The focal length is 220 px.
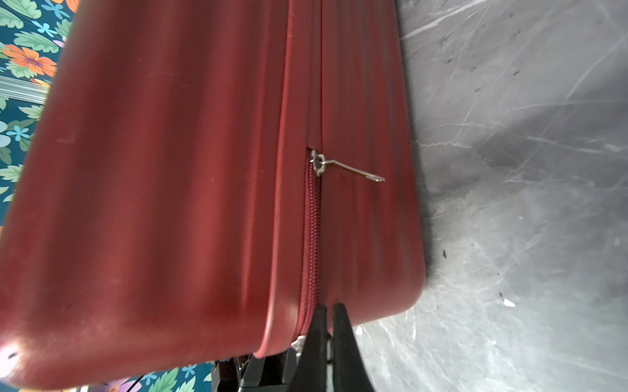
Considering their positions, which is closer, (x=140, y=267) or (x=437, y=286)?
(x=140, y=267)

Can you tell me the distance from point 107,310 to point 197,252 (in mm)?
30

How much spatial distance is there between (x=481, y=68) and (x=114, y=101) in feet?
0.761

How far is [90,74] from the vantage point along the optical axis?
0.085m

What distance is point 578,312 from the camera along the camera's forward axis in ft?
0.391

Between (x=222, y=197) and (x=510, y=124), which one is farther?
(x=510, y=124)

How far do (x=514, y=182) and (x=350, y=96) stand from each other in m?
0.125

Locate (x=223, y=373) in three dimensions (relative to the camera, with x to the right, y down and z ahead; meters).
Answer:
(-0.120, 0.198, 0.251)

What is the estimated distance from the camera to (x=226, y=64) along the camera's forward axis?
11.0cm

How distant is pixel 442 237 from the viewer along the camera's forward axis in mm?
191

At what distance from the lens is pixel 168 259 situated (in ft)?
0.276

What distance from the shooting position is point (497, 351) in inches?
5.90

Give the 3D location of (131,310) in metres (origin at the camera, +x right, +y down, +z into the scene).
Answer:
(-0.069, 0.040, 0.077)

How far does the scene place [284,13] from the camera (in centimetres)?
13.0

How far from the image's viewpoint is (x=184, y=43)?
4.10 inches

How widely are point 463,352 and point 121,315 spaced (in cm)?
21.2

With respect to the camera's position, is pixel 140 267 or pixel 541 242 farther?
pixel 541 242
